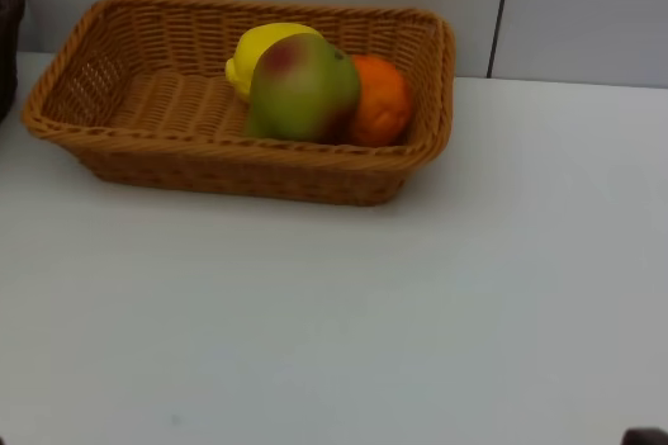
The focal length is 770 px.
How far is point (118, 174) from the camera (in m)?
0.579
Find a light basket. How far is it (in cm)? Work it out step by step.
Location: (232, 173)
Opposite edges: (33, 86), (452, 111)
Size in pixels = √((452 − 33)² + (111 − 86)²) = 420 px
Actual size ≈ 30.3 cm
Depth = focal length × actual size / size in pixels = 770 × 30.3 / 420 = 55.5 cm
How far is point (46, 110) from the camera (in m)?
0.559
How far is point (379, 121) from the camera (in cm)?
56.4
